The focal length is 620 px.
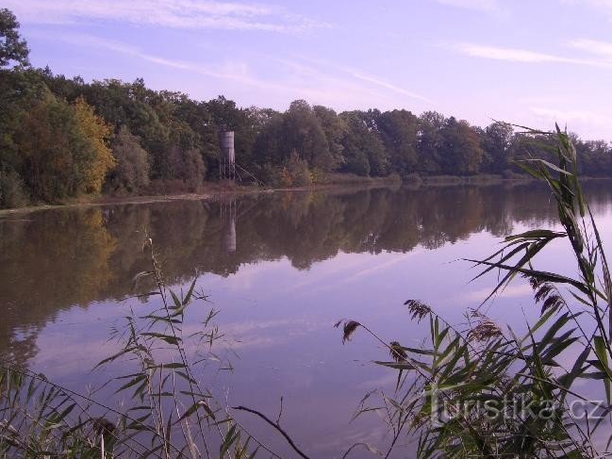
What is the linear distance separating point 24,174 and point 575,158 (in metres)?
31.3

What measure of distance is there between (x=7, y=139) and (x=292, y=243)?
17.0m

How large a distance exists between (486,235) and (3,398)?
1547cm

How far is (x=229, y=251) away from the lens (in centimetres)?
1585

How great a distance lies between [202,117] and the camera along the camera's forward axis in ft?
160

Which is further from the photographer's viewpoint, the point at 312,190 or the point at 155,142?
the point at 312,190

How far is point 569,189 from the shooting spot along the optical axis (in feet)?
7.84

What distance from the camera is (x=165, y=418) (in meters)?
5.06

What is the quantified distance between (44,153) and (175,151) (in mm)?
12617

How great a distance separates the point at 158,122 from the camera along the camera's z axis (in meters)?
42.7

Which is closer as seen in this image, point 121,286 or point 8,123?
point 121,286

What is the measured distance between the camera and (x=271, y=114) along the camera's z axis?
211 feet

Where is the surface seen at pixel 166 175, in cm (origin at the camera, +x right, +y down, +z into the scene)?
(-946, -365, 4199)

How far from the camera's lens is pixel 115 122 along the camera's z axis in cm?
3950

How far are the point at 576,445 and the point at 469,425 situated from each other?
415 mm

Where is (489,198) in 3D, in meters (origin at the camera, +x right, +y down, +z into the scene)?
(11.21, -1.90, 37.69)

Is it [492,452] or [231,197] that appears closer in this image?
[492,452]

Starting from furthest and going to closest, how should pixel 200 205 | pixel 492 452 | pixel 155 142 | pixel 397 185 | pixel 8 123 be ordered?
pixel 397 185 → pixel 155 142 → pixel 200 205 → pixel 8 123 → pixel 492 452

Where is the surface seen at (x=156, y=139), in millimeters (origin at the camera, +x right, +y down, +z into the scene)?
(-9974, -6028, 41165)

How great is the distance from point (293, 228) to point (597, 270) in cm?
1315

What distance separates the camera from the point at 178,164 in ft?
139

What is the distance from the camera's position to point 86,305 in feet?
31.6

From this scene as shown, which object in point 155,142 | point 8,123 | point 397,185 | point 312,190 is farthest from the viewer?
point 397,185
